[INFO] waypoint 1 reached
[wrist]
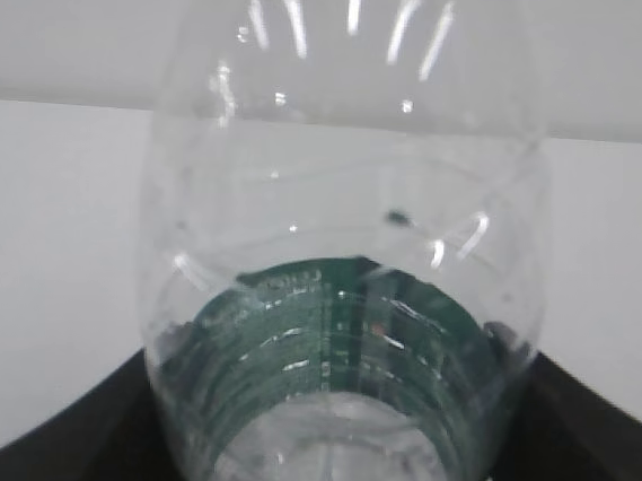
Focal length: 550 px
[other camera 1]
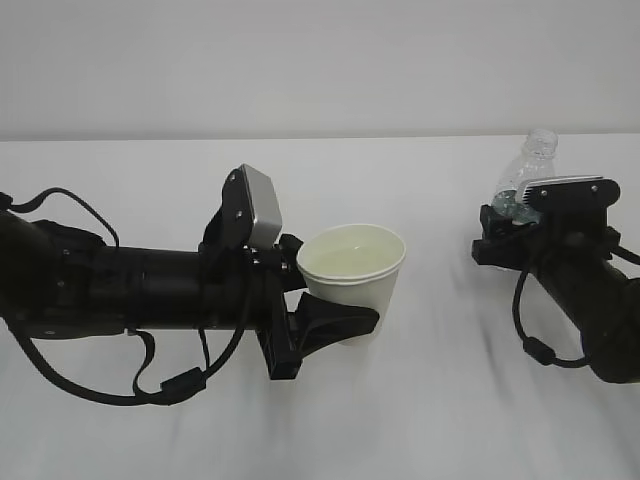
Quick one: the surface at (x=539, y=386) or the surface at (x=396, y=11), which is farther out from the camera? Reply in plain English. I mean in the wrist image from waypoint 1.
The farther one is the surface at (x=396, y=11).

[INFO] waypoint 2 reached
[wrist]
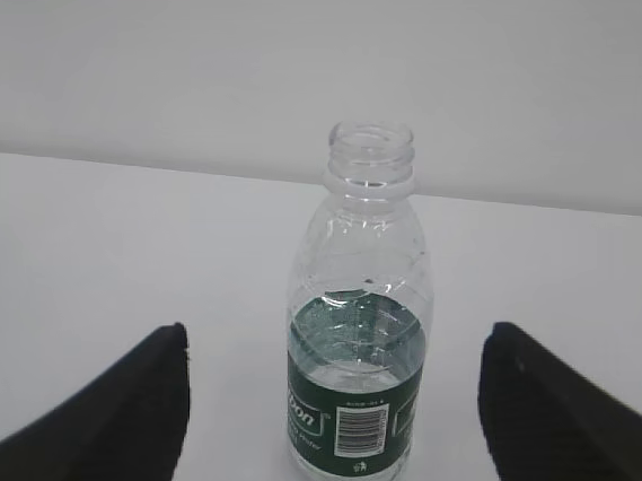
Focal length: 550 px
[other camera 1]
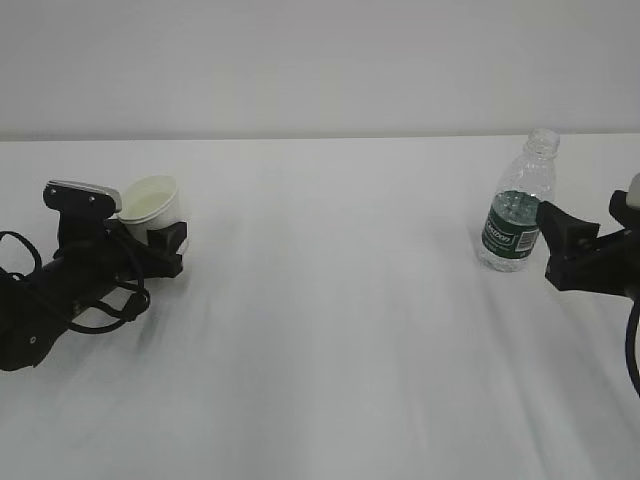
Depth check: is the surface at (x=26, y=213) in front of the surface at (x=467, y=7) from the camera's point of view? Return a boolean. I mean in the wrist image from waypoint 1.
true

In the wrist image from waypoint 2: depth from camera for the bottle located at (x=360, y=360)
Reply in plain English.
Estimated at 21 cm.

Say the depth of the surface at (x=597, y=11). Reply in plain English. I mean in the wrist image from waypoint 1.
Depth: 33 cm.

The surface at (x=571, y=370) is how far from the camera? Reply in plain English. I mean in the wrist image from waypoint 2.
Estimated at 9 cm.

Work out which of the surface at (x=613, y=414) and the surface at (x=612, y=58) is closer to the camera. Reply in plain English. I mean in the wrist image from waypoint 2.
The surface at (x=613, y=414).

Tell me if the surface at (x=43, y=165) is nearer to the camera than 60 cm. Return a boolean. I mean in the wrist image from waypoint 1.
true

